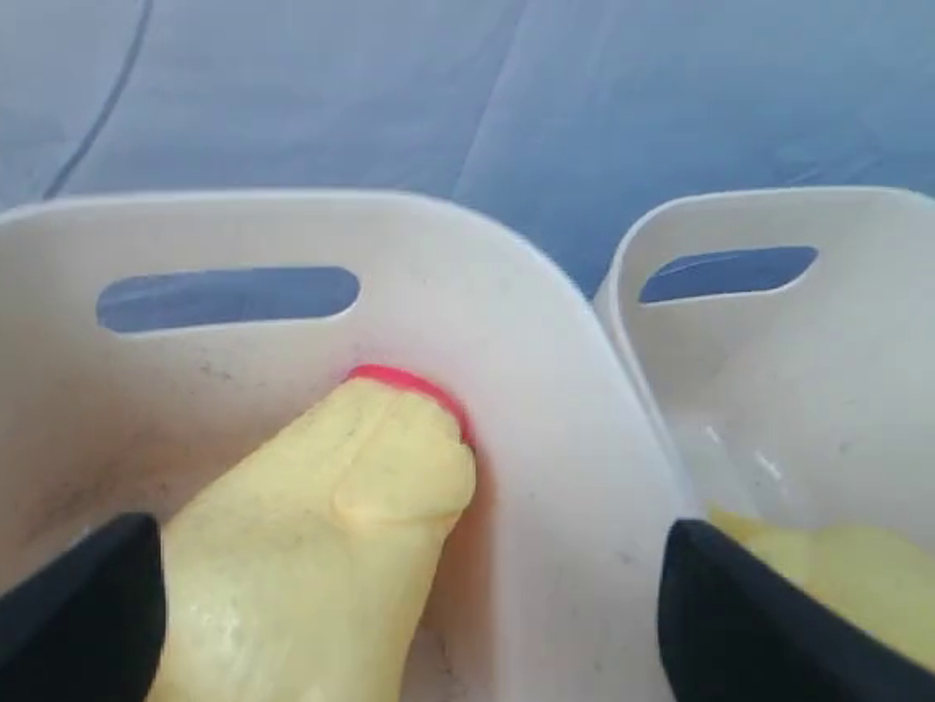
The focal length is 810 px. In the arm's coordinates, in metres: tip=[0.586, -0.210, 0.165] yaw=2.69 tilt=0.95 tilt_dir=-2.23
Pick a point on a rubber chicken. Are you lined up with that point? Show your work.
Rubber chicken: pixel (299, 561)
Spot straight below the gripper: (301, 694)
Offset right in the image ~ -0.003 m
Offset up in the image ~ 0.032 m
Image right, in the arm's axes = (cos(yaw), sin(yaw)) = (cos(2.69), sin(2.69)) = (-0.900, 0.436)
Image up, in the arm's axes = (-sin(yaw), cos(yaw)) = (-0.436, -0.900)
Move = offset right * image right + offset up * image up = -0.003 * (-0.900, 0.436) + 0.032 * (-0.436, -0.900) = (-0.011, -0.030) m
Target = tip + move = (0.586, -0.210) + (-0.011, -0.030) = (0.575, -0.240) m
Distance to move = sqrt((-0.011)**2 + (-0.030)**2) = 0.032 m
Lined up (within 0.02 m)? 0.032 >= 0.02, so no
